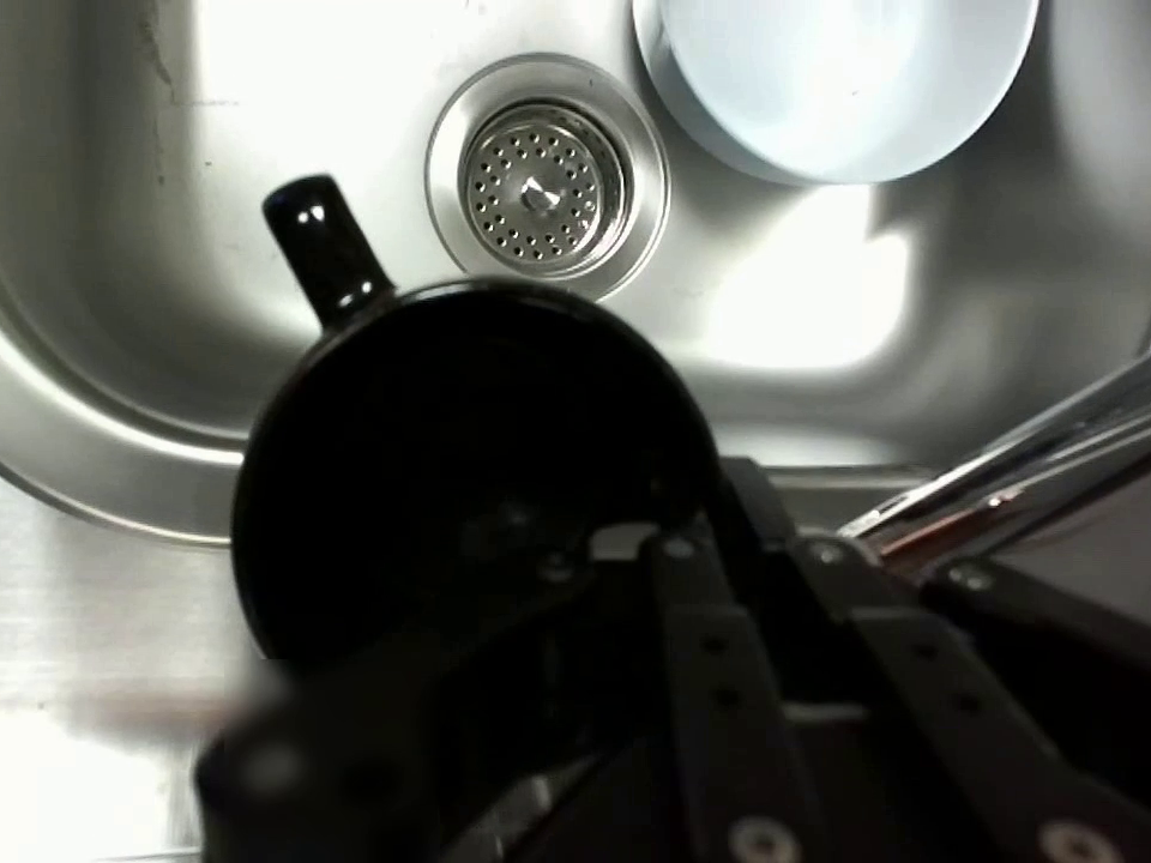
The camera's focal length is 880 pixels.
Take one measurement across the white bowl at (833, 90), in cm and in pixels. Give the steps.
Physical span ~ 15.6 cm
Edges: (658, 92), (1007, 92)
Span in the image = 1007 - 658 = 349 px
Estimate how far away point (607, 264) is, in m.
0.446
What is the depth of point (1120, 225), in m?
0.376
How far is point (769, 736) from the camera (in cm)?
8.3
